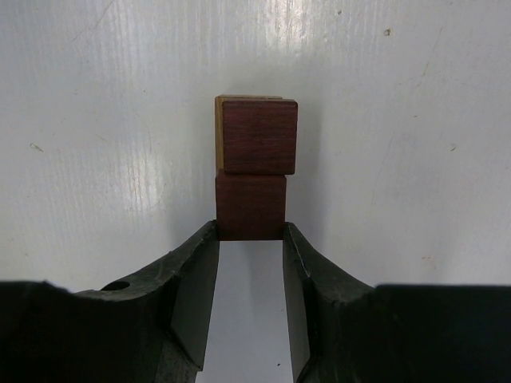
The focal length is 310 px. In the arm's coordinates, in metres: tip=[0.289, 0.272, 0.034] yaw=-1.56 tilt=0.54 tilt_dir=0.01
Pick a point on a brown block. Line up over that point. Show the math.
Brown block: pixel (251, 201)
Going straight down, the gripper lands at: (250, 229)
Gap right in the picture ≈ 0.001 m
Gap up in the picture ≈ 0.017 m
Picture right, in the arm's axes = (cos(yaw), sin(yaw)) = (cos(-1.56), sin(-1.56)) = (0.011, -1.000)
Picture up, in the arm's axes = (-sin(yaw), cos(yaw)) = (1.000, 0.011)
Move = gap right × picture right + gap up × picture up = 0.001 × (0.011, -1.000) + 0.017 × (1.000, 0.011) = (0.017, -0.001) m
Target = tip + move = (0.289, 0.272) + (0.017, -0.001) = (0.306, 0.271) m
Length of the move = √(0.017² + (-0.001)²) = 0.017 m
Already lined up (within 0.02 m)? 0.017 < 0.02, so yes
